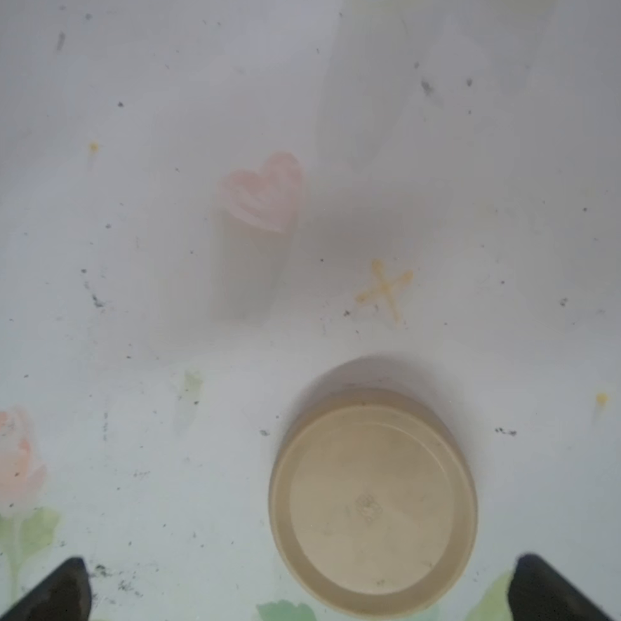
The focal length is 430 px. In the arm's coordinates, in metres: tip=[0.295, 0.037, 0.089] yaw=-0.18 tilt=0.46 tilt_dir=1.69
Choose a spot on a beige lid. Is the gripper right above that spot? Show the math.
Beige lid: pixel (372, 493)
Spot straight below the gripper: (331, 457)
Error right in the image ~ 0.017 m
Error up in the image ~ -0.014 m
Image right, in the arm's axes = (cos(yaw), sin(yaw)) = (cos(-0.18), sin(-0.18)) = (0.984, -0.179)
Image up, in the arm's axes = (-sin(yaw), cos(yaw)) = (0.179, 0.984)
Move = error right * image right + error up * image up = 0.017 * (0.984, -0.179) + (-0.014) * (0.179, 0.984) = (0.014, -0.017) m
Target = tip + move = (0.295, 0.037) + (0.014, -0.017) = (0.309, 0.020) m
Length of the move = sqrt(0.014**2 + (-0.017)**2) = 0.022 m
Lined up (within 0.02 m)? 0.022 >= 0.02, so no
